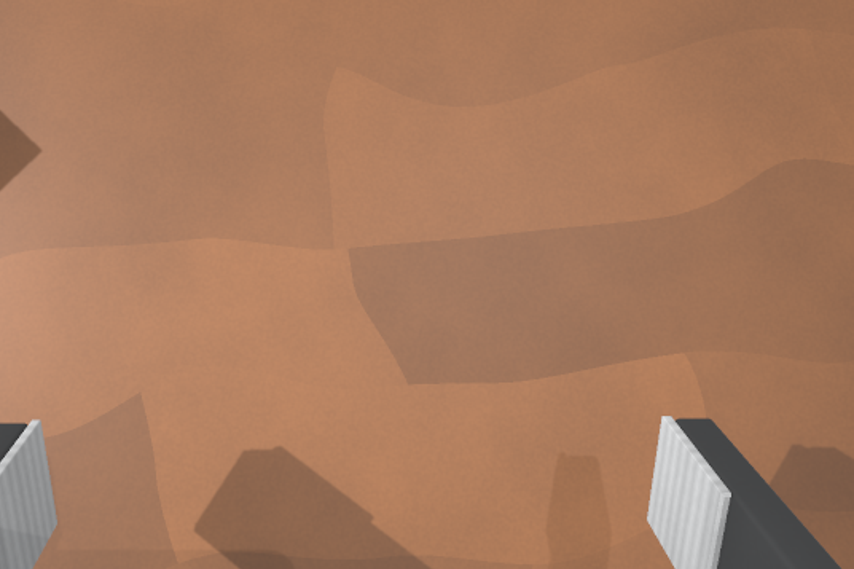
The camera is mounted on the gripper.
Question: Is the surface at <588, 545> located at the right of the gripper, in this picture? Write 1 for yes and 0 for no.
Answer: 1

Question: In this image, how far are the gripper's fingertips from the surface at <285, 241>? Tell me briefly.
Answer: 53 mm in a straight line.

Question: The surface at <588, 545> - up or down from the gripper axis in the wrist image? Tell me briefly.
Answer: Should be down.

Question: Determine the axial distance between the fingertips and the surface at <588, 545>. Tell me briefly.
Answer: 17 mm from the fingertips.

